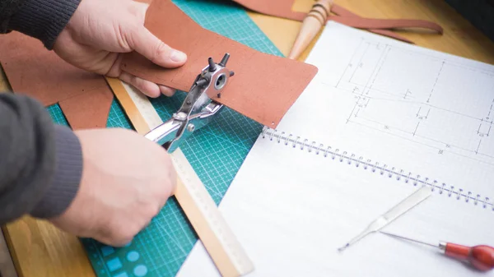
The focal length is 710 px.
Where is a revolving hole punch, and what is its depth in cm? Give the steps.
Location: (194, 106)
Endpoints: (163, 146), (229, 54)
Size in the image = √((229 - 163)² + (146 - 54)²) = 113 px
Physical size ≈ 11.0 cm
Distance = focal length · physical size / size in the image = 710 · 11.0 / 113 = 69.1 cm
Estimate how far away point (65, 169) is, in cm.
56.9
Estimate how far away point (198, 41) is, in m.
0.749
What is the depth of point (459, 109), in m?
0.753
